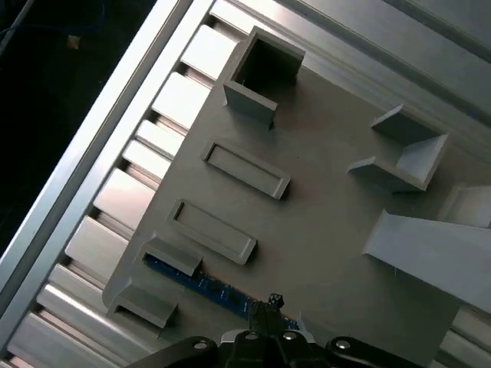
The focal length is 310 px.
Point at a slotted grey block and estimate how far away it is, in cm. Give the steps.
Position in the image: (447, 254)
Edge pixels: (426, 281), (454, 224)
Size in the image = √((454 − 426)² + (281 − 224)²) = 64 px
True size ≈ 2.8 cm
Depth = focal length × true size / size in the image = 310 × 2.8 / 64 = 13.6 cm
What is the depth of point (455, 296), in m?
0.12
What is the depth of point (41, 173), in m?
1.04
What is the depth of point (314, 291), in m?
0.20
